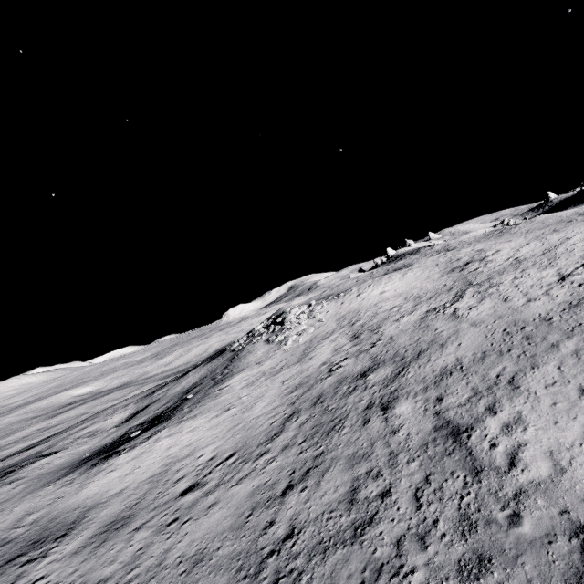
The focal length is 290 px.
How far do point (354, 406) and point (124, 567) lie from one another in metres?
11.2

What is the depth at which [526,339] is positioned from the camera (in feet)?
48.0

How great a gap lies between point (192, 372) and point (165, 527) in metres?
30.0

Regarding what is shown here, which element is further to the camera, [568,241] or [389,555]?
[568,241]

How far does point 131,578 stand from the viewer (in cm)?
1002

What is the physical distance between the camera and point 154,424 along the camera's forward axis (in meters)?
25.3

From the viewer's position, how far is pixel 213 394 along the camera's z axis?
2552 cm

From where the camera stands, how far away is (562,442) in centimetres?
895

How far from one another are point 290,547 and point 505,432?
808 cm

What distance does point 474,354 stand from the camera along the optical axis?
50.2ft

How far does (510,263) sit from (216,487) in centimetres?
2914

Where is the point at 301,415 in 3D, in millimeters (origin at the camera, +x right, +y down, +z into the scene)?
(541, 6987, 16500)

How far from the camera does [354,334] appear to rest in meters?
25.2

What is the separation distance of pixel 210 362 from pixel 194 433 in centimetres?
2176

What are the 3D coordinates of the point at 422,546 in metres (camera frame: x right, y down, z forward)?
(3.39, 6.62, 7.61)

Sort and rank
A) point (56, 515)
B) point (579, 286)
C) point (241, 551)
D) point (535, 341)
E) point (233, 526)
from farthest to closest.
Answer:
point (579, 286) > point (56, 515) > point (535, 341) > point (233, 526) > point (241, 551)

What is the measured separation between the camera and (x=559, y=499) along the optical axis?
24.5ft

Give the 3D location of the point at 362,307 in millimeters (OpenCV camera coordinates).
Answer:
(7372, 1665, 30438)

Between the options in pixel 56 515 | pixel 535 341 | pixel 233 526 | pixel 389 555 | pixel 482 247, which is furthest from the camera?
pixel 482 247

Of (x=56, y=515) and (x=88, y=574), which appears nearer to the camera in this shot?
(x=88, y=574)

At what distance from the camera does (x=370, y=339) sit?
23.0 metres

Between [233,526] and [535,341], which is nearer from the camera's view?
[233,526]

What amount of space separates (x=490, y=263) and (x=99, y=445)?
132 ft
